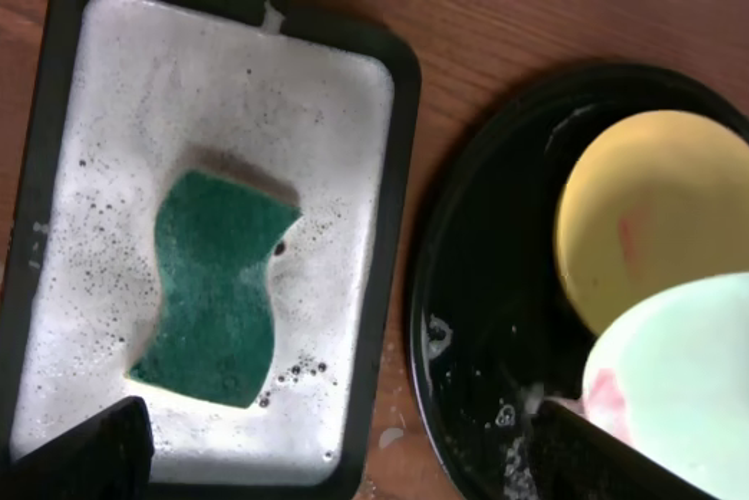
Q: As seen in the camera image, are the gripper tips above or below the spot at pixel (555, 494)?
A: Above.
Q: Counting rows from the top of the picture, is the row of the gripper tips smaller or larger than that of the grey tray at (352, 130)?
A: Larger.
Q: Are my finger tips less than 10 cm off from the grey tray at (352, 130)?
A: No.
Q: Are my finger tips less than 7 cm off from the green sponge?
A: No.
